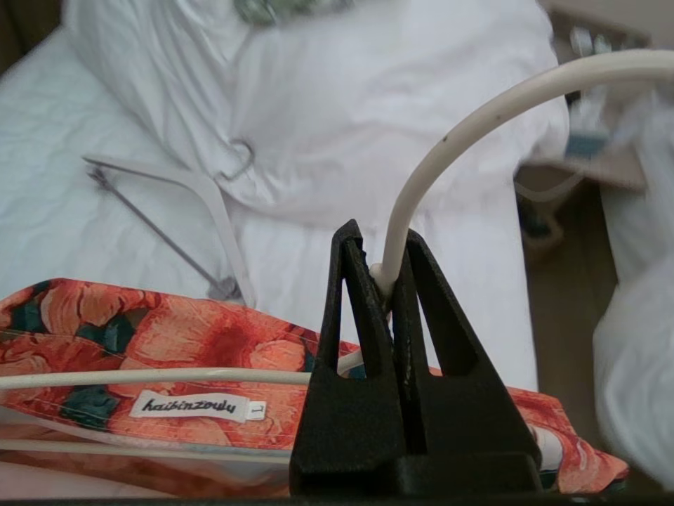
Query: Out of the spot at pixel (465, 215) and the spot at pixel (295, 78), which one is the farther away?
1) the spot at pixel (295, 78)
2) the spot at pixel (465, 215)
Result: 2
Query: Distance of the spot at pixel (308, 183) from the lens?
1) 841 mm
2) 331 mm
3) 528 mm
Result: 1
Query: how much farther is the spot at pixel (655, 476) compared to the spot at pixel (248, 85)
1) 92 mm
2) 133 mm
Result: 2
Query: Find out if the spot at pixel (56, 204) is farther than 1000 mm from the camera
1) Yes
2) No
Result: 2
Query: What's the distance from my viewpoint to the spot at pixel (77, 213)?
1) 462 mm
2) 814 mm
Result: 2
